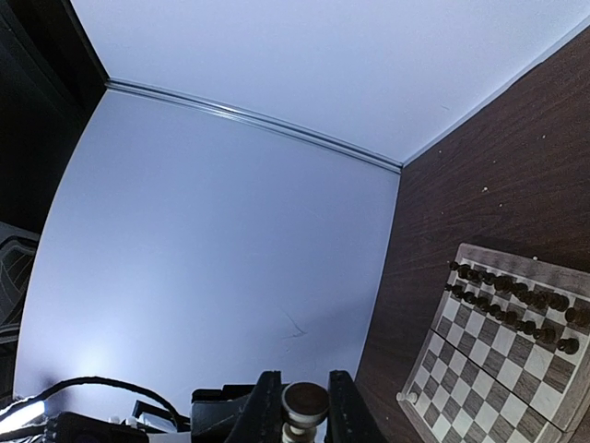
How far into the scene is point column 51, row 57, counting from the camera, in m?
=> Around 1.996 meters.
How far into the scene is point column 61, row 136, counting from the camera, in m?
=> Around 2.407 meters.
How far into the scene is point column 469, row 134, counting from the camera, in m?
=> Around 0.533 meters.
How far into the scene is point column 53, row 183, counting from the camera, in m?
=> Around 2.403 meters.
